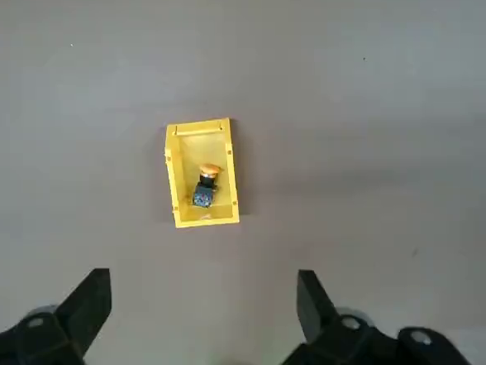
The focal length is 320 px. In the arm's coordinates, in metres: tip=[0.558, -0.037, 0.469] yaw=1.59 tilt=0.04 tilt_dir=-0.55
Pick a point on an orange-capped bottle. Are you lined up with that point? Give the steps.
Orange-capped bottle: at (204, 186)
Going straight down, the gripper lands at: (226, 164)
Offset right in the image: about -0.041 m
Offset up in the image: about -0.046 m
Image right, in the arm's axes = (cos(yaw), sin(yaw)) = (cos(1.59), sin(1.59)) = (-0.019, 1.000)
Image up, in the arm's axes = (-sin(yaw), cos(yaw)) = (-1.000, -0.019)
Move = offset right * image right + offset up * image up = -0.041 * (-0.019, 1.000) + (-0.046) * (-1.000, -0.019) = (0.047, -0.040) m
Target = tip + move = (0.558, -0.037) + (0.047, -0.040) = (0.605, -0.077) m
Length of the move = sqrt(0.047^2 + (-0.040)^2) = 0.062 m
Lined up (within 0.02 m)? 0.062 >= 0.02, so no
